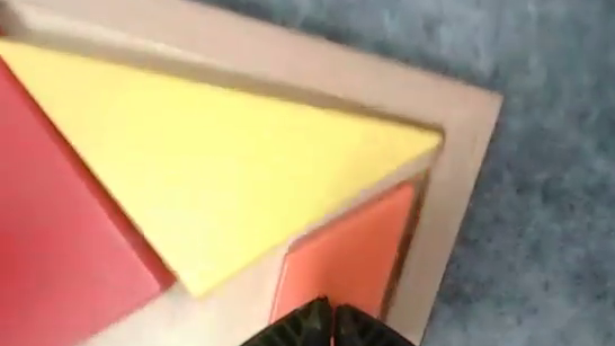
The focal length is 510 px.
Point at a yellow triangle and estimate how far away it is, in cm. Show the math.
Position in the image: (221, 173)
Endpoints: (180, 277), (220, 87)
Apparent span = sqrt((220 - 180)**2 + (277 - 87)**2) = 194 px
Actual span ~ 4.5 cm
Depth = focal length * actual span / apparent span = 510 * 4.5 / 194 = 11.8 cm
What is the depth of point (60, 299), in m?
0.124
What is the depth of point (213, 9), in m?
0.106
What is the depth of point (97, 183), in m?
0.118
